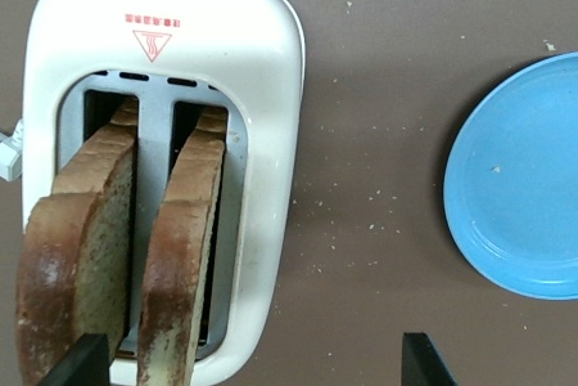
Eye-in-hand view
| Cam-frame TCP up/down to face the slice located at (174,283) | up |
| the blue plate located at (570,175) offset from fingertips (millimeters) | 234 to the right, 26 up, 231 forward |
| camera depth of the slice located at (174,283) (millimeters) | 169 |
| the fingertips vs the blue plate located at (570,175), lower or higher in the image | lower |
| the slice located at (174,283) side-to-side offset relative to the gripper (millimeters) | 28 to the left |
